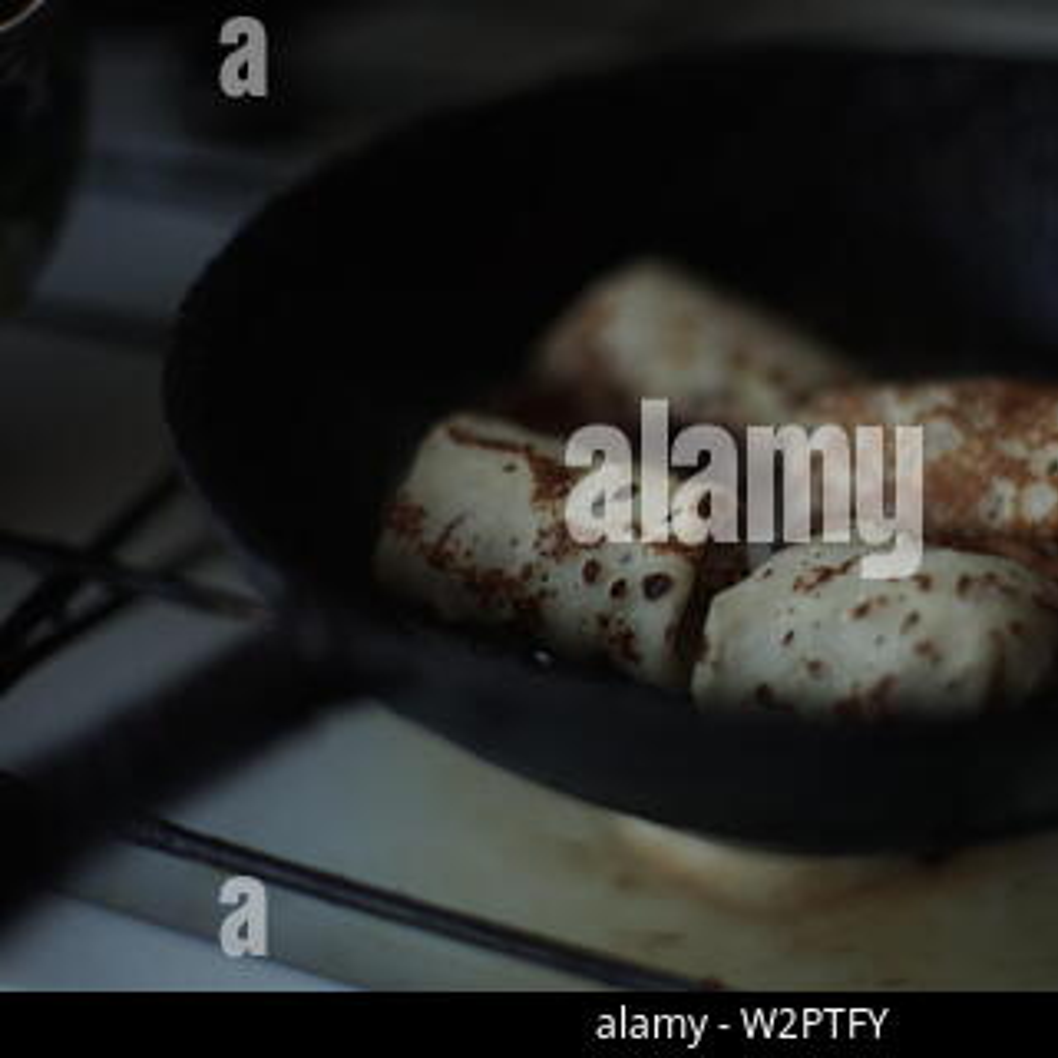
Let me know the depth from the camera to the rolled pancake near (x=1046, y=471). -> About 569mm.
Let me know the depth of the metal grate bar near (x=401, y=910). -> About 505mm.
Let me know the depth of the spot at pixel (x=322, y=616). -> About 469mm.
